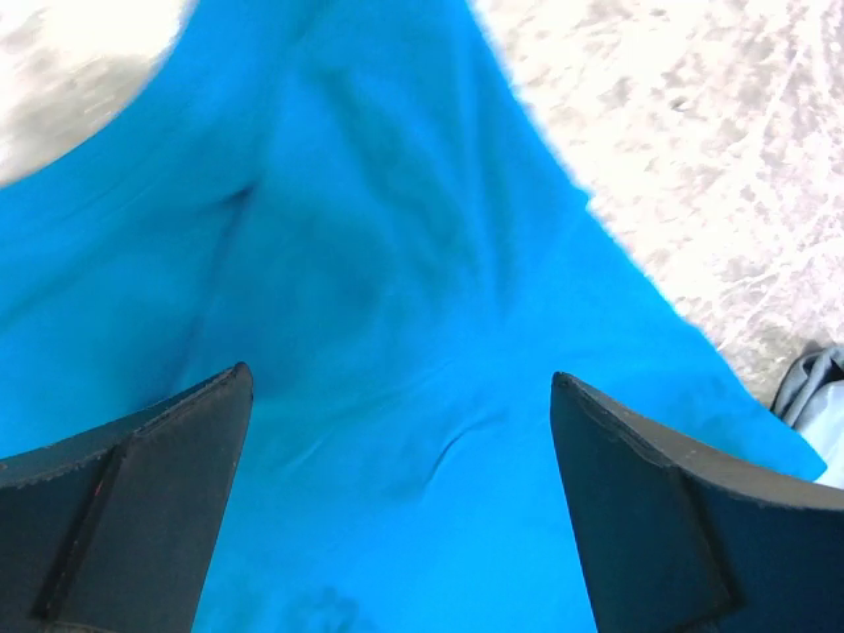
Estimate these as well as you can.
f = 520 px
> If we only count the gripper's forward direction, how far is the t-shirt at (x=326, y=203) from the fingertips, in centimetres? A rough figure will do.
9 cm
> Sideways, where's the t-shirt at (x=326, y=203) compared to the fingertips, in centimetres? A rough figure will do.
Left 3 cm
